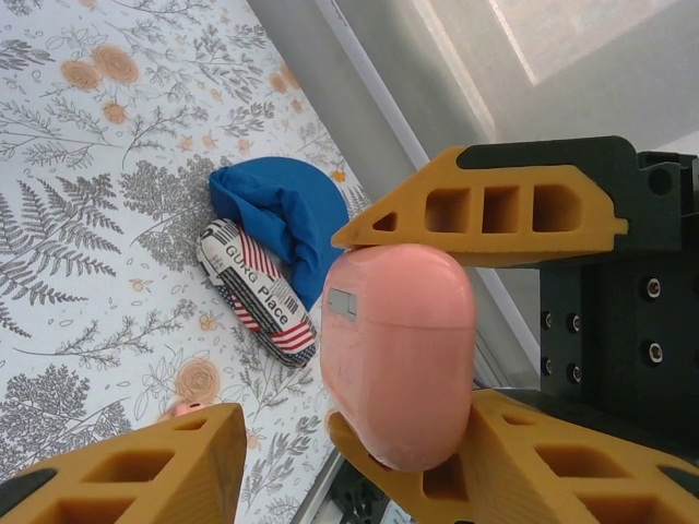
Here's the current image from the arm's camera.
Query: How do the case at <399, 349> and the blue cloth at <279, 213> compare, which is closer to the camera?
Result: The case, I think.
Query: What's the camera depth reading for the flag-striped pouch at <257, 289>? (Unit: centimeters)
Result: I'd estimate 38.8cm.
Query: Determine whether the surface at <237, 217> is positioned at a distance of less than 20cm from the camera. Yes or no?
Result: No.
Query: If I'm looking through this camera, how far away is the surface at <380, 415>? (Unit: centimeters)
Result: Somewhere near 7.7cm.
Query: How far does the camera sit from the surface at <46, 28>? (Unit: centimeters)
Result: Looks like 36.2cm.
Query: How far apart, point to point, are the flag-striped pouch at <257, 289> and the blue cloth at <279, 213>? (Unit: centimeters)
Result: About 8.9cm.
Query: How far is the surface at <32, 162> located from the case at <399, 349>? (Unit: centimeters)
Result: Somewhere around 35.6cm.
